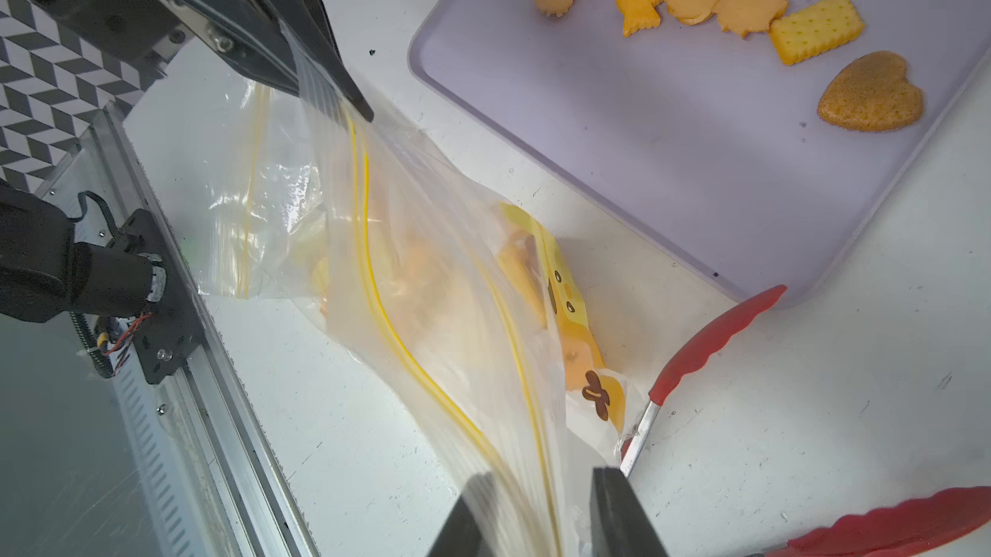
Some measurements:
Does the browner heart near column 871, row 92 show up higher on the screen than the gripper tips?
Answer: Yes.
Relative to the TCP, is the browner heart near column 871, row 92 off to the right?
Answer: yes
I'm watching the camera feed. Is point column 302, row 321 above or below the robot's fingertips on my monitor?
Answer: In the photo, point column 302, row 321 is above the robot's fingertips.
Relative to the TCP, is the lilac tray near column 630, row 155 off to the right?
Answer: yes
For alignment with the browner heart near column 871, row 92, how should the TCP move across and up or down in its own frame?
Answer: It's 21.1 centimeters to the right and 6.7 centimeters up in the gripper's frame.
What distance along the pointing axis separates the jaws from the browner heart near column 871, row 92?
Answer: Estimated 19.7 centimeters.
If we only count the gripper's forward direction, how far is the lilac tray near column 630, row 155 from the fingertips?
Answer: Something like 23.3 centimeters.
